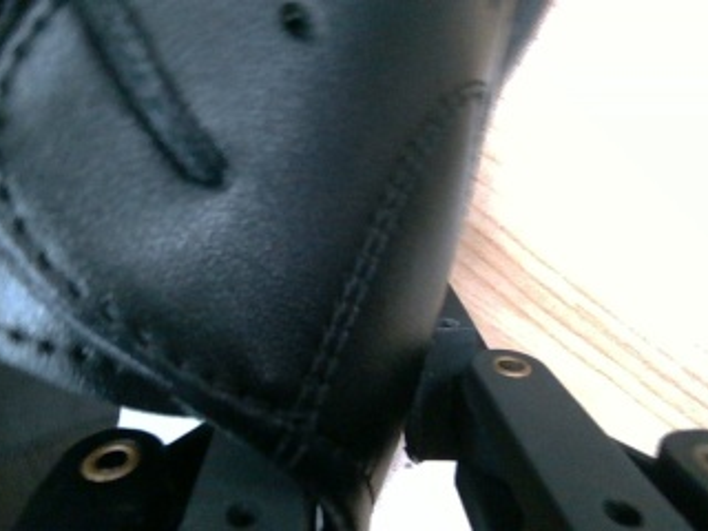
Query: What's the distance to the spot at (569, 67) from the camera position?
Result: roughly 118 mm
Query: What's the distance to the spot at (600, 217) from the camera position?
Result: roughly 118 mm
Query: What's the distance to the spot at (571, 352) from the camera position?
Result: roughly 123 mm
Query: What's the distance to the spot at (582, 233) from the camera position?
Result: roughly 120 mm
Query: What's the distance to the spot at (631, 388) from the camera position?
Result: roughly 119 mm
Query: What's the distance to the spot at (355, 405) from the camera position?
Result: roughly 66 mm
